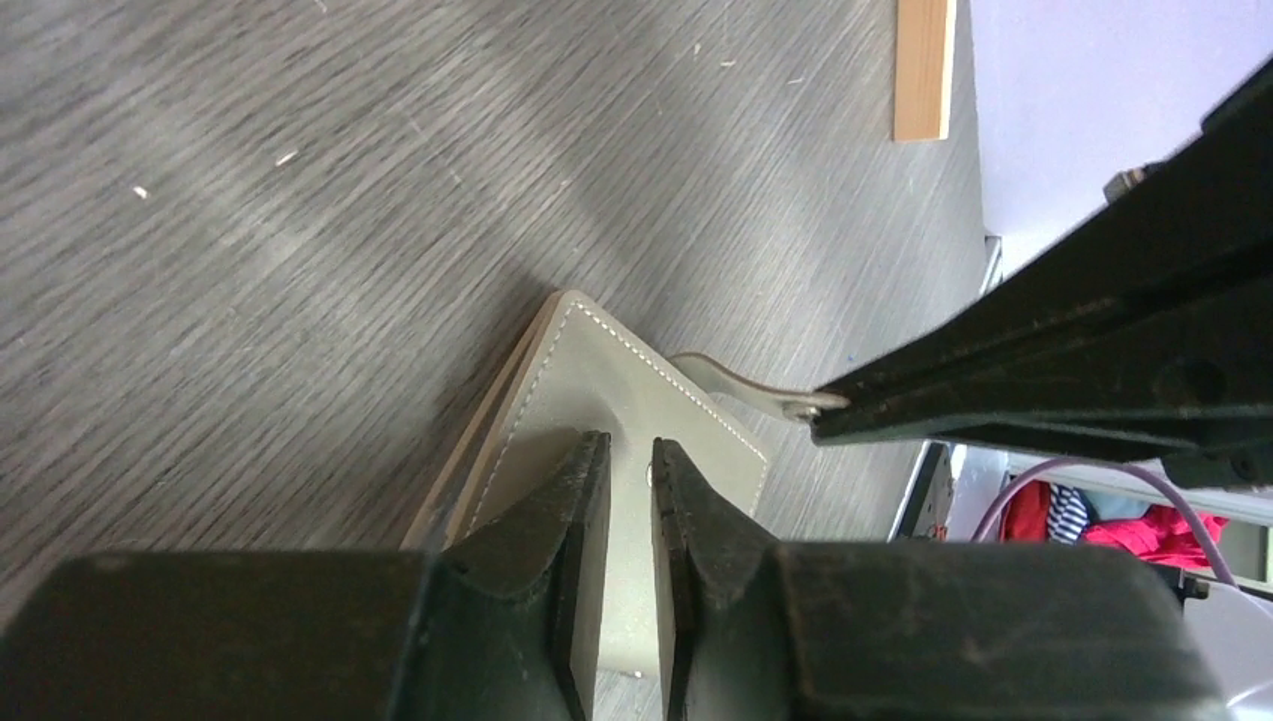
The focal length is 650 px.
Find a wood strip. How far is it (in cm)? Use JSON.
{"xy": [920, 68], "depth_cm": 30.8}
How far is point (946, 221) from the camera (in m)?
0.421
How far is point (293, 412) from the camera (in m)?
0.113
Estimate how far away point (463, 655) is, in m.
0.044
